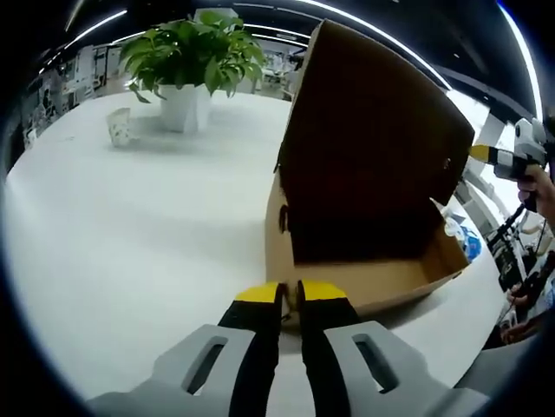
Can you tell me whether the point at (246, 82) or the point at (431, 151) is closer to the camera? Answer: the point at (431, 151)
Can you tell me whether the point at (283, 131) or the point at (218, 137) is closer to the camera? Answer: the point at (218, 137)
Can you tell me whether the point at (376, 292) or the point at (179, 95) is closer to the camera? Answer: the point at (376, 292)
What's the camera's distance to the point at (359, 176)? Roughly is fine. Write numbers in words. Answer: nine inches
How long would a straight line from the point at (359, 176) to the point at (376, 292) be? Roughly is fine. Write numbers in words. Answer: six inches
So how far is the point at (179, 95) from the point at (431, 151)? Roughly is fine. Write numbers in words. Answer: nineteen inches
